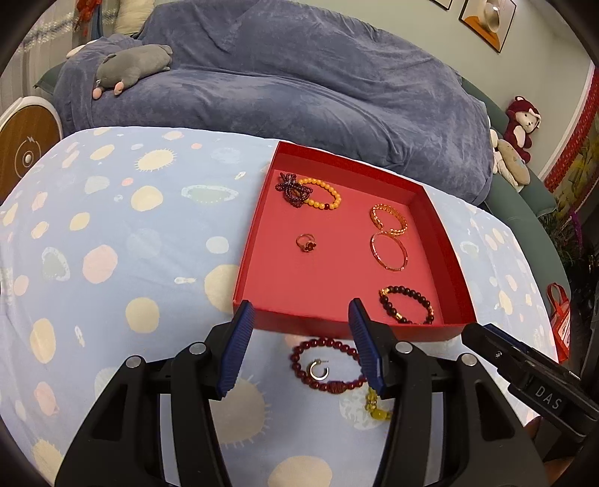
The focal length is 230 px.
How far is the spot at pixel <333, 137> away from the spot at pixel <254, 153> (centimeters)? Roughly 51.1 centimeters in a straight line.
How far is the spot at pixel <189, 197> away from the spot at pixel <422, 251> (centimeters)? Roughly 32.4 centimeters in a straight line.
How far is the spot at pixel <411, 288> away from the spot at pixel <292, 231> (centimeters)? Roughly 15.9 centimeters in a straight line.
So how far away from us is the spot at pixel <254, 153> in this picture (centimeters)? Somewhere near 35.0 centimeters.
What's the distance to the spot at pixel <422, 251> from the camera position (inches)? The depth is 11.8 inches.
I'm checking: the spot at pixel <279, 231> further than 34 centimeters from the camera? nope
